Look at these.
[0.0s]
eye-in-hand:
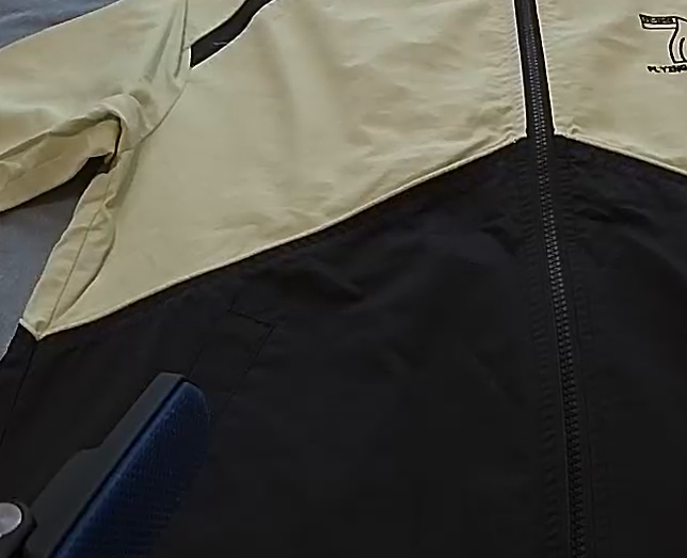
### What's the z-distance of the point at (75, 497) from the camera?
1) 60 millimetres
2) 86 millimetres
2

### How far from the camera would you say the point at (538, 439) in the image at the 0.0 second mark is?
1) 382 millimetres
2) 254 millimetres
2

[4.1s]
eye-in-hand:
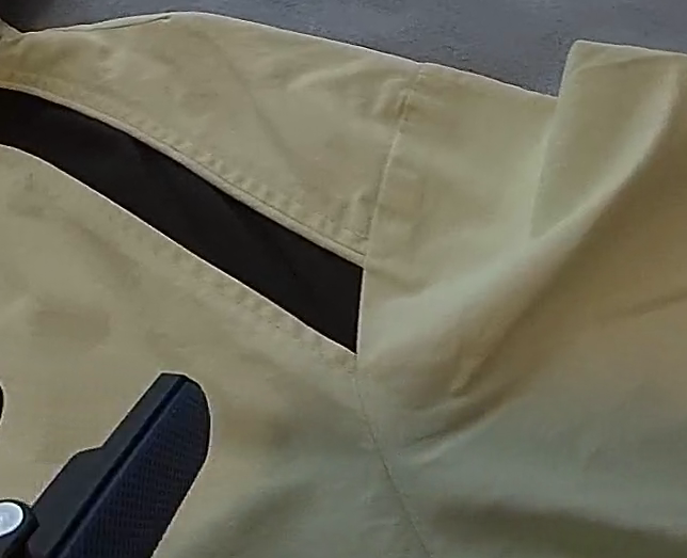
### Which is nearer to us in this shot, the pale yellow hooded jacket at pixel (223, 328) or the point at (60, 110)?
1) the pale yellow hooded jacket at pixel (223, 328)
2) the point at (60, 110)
1

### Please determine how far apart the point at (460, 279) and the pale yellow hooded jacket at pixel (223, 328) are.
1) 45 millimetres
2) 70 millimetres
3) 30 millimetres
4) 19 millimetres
2

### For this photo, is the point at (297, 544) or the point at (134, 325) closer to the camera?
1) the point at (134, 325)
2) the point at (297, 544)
2

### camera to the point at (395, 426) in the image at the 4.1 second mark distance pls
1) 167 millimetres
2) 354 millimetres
1

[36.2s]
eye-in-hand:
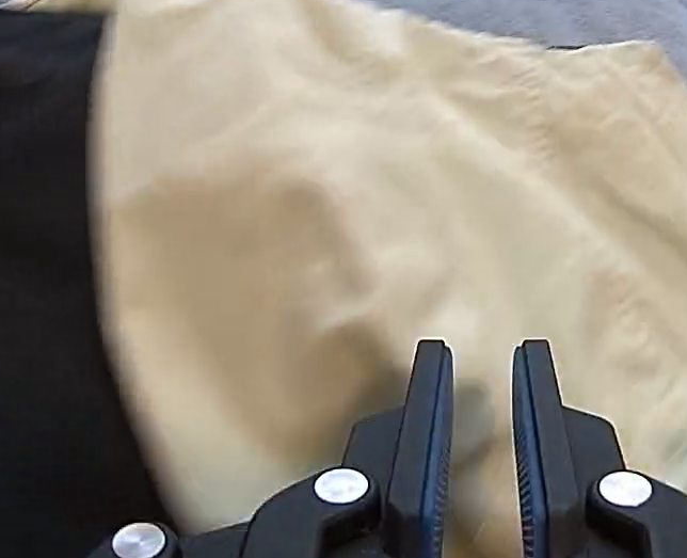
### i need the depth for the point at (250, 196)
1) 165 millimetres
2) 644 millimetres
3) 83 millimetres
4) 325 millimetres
1

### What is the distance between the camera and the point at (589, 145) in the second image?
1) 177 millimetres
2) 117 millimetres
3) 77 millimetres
1

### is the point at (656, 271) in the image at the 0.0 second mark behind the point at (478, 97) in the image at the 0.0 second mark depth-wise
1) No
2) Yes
1

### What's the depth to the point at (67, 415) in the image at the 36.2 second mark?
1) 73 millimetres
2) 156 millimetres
2

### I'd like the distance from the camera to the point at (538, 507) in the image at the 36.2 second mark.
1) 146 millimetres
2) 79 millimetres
2

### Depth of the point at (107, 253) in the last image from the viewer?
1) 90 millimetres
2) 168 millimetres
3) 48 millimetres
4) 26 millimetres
2

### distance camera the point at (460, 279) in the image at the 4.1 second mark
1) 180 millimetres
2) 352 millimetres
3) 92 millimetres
1

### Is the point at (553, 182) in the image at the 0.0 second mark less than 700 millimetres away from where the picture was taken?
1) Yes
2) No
1

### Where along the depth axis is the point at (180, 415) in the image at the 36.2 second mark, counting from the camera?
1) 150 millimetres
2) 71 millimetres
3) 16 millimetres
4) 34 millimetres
1

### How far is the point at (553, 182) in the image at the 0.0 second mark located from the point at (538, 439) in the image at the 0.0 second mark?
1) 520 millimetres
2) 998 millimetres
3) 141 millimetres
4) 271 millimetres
3

